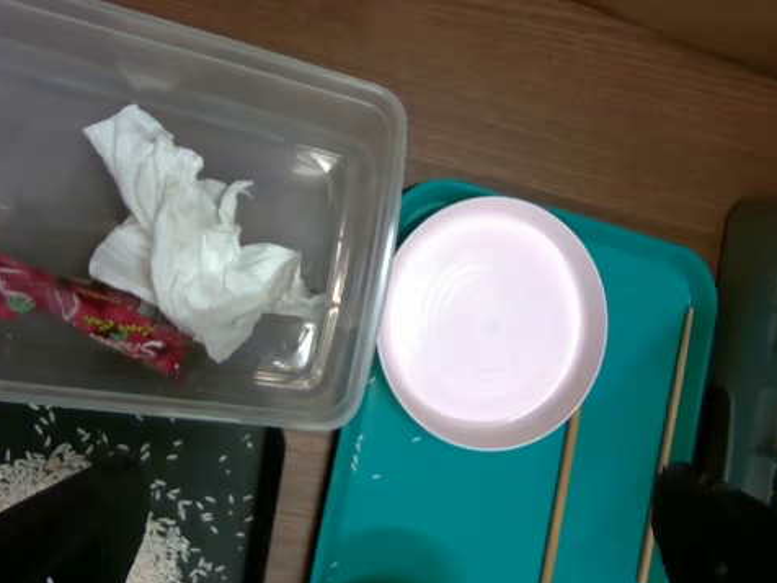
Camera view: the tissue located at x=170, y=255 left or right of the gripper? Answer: left
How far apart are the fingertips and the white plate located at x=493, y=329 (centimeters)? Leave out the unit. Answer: 32.0
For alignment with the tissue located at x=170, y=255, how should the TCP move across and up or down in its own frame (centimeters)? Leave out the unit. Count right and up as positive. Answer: -13.3, -3.9
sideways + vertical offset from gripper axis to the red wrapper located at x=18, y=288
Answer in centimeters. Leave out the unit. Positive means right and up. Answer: -22.0, -5.6
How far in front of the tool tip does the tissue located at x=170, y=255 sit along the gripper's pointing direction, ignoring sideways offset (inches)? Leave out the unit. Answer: 8.2
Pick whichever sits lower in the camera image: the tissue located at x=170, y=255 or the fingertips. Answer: the fingertips
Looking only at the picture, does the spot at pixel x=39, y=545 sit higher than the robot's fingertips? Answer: no
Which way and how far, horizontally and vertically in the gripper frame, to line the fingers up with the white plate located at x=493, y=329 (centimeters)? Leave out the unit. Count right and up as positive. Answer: 6.8, -13.0
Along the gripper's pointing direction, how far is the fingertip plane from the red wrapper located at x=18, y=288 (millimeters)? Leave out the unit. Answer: 200
